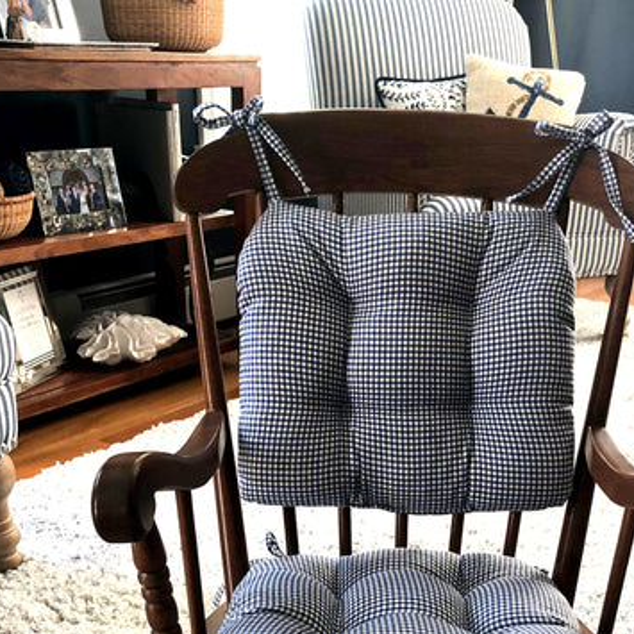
I need the length of the anchor print pillow at (522, 90). (Unit: feet) A rough figure will do.
1 ft

Give the 3D distance separating the anchor print pillow at (522, 90) and the black and white pillow at (420, 93). (Unit: feet) A rough figure will do.
1 ft

